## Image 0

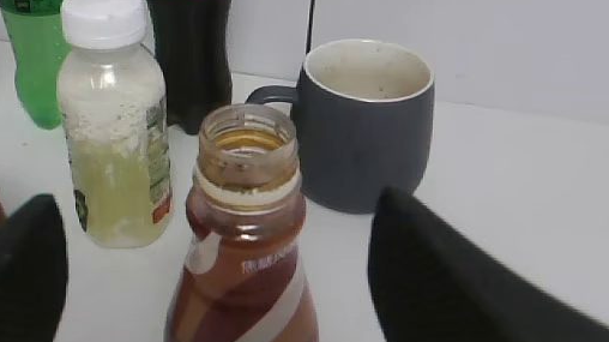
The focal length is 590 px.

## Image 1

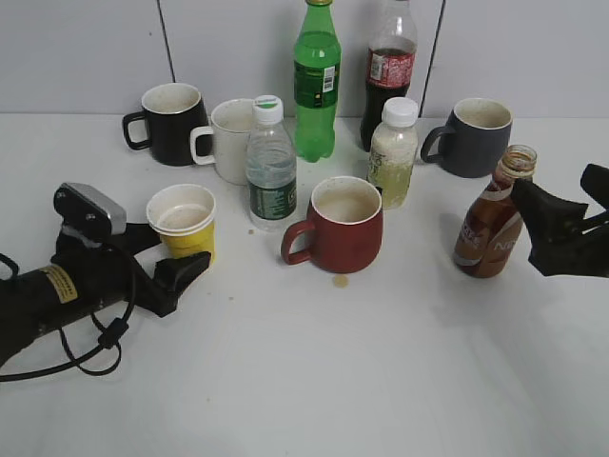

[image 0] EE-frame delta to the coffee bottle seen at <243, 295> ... right: 0.01 meters, down: 0.05 meters, forward: 0.04 meters
